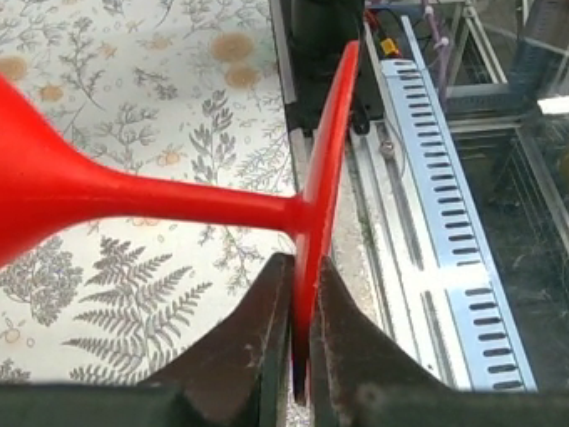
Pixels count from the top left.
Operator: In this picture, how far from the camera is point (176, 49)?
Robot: Maybe 592 mm.
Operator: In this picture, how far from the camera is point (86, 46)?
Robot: Maybe 597 mm.
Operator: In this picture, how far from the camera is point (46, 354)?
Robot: Maybe 425 mm.
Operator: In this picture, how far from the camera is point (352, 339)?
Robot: Maybe 95 mm.
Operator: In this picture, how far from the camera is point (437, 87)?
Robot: Maybe 558 mm.
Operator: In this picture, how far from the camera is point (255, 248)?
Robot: Maybe 468 mm.
